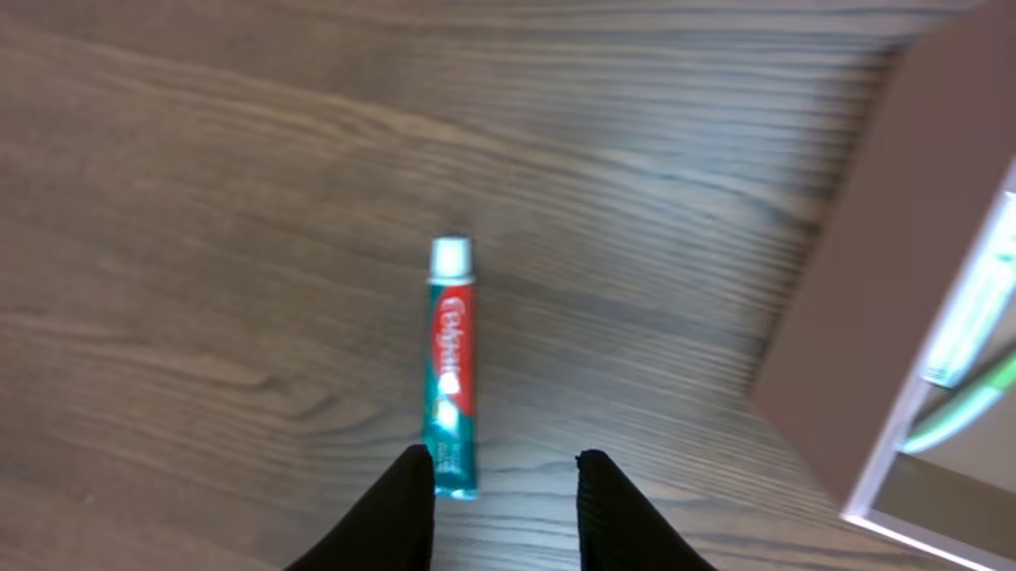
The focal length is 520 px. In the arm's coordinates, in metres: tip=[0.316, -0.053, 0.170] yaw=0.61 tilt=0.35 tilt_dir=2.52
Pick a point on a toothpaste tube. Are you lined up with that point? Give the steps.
Toothpaste tube: at (450, 381)
Spot straight below the gripper: (547, 308)
Error right in the image: about -0.049 m
Error up in the image: about -0.037 m
Image right, in the arm's axes = (cos(yaw), sin(yaw)) = (cos(0.61), sin(0.61)) = (0.820, 0.573)
Image up, in the arm's axes = (-sin(yaw), cos(yaw)) = (-0.573, 0.820)
Move = error right * image right + error up * image up = -0.049 * (0.820, 0.573) + (-0.037) * (-0.573, 0.820) = (-0.019, -0.058) m
Target = tip + move = (0.316, -0.053) + (-0.019, -0.058) = (0.297, -0.111) m
Distance to move = sqrt((-0.019)^2 + (-0.058)^2) = 0.061 m
Lined up (within 0.02 m)? 0.061 >= 0.02, so no
